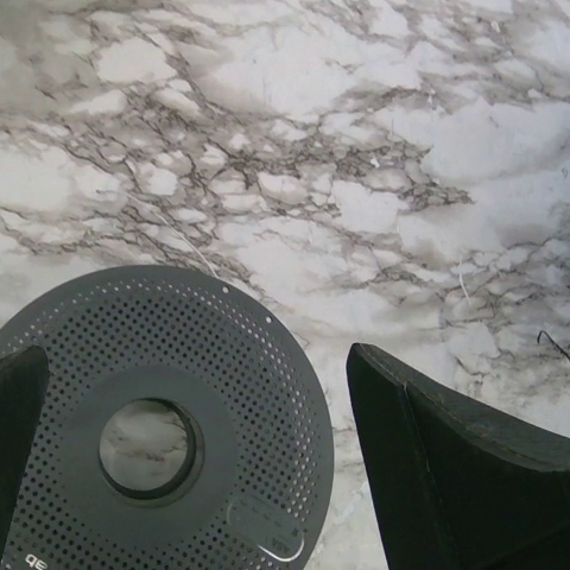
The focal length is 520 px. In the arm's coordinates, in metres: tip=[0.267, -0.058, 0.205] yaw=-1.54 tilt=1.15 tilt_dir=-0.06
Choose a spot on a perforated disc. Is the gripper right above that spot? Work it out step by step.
Perforated disc: at (151, 333)
Going straight down, the gripper lands at: (155, 389)
Gap right in the image ≈ -0.004 m
Gap up in the image ≈ 0.030 m
Image right, in the arm's axes = (cos(yaw), sin(yaw)) = (cos(-1.54), sin(-1.54)) = (0.031, -1.000)
Image up, in the arm's axes = (-sin(yaw), cos(yaw)) = (1.000, 0.031)
Move = gap right × image right + gap up × image up = -0.004 × (0.031, -1.000) + 0.030 × (1.000, 0.031) = (0.030, 0.005) m
Goal = tip + move = (0.267, -0.058) + (0.030, 0.005) = (0.297, -0.053) m
Distance to move = √(0.030² + 0.005²) = 0.030 m
Lined up (within 0.02 m)? 0.030 ≥ 0.02, so no
